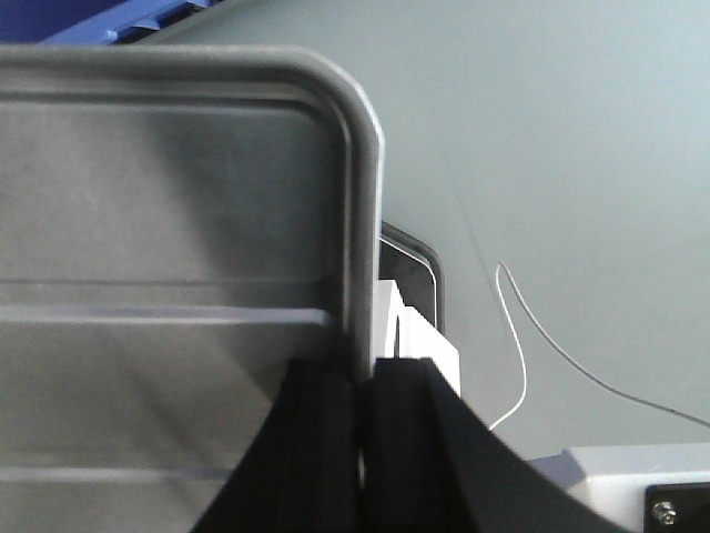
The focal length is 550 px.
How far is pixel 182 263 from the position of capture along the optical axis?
118 millimetres

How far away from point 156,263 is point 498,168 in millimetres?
938

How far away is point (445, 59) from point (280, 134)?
3.035 ft

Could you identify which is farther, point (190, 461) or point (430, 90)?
point (430, 90)

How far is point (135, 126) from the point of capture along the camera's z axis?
106 millimetres

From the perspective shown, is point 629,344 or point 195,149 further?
point 629,344

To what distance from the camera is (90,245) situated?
11.8 cm

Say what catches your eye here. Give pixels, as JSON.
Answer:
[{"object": "thin pale cable", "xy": [516, 334]}]

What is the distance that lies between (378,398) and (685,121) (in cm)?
104.1

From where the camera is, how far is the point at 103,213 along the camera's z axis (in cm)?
11.5

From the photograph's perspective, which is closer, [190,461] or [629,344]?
[190,461]

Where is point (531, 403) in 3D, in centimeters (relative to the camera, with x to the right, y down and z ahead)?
(33.6, 29.3, 104.6)

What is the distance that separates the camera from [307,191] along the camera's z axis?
0.11m

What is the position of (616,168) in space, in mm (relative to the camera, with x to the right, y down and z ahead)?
(459, -142, 969)

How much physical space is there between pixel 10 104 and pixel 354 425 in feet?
0.29

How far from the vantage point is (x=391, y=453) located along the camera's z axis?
0.286 ft

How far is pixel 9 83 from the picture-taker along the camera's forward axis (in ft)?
0.34

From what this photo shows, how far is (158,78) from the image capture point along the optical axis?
100mm
